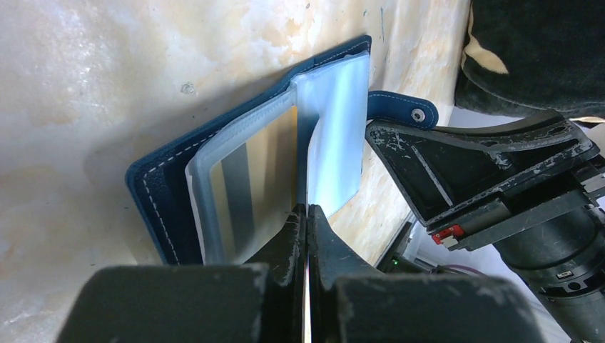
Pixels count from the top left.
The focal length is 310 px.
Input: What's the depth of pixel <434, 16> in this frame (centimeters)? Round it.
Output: 28 centimeters.
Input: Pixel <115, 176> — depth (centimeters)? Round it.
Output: 9 centimeters.
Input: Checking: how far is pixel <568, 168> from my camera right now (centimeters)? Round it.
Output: 17 centimeters.
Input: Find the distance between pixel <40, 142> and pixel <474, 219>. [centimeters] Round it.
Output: 21 centimeters.
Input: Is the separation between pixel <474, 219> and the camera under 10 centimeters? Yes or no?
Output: No.
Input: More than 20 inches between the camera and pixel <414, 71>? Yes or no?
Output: No.
